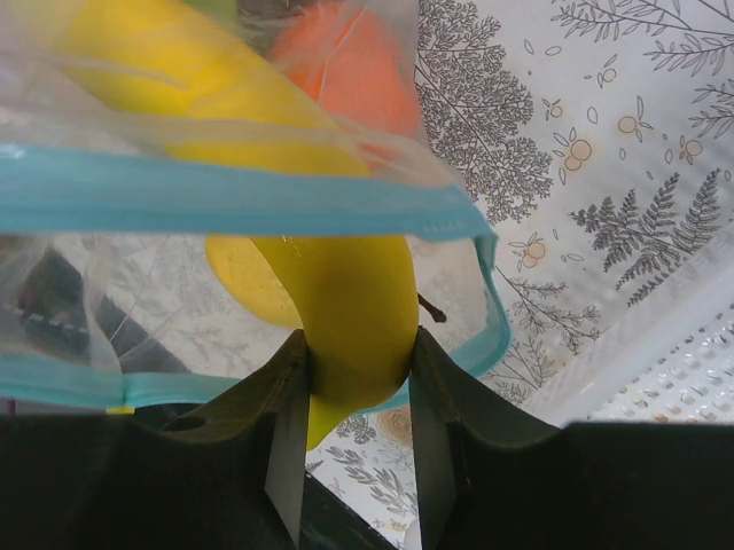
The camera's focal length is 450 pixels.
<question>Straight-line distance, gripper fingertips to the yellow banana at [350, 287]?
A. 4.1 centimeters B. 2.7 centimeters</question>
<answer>A</answer>
